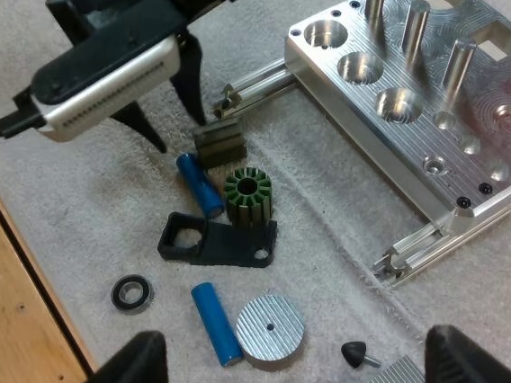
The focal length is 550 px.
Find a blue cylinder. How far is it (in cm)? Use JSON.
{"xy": [226, 345], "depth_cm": 40.2}
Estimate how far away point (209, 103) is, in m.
0.536
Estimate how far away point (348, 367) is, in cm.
40.7
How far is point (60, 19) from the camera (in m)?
0.318
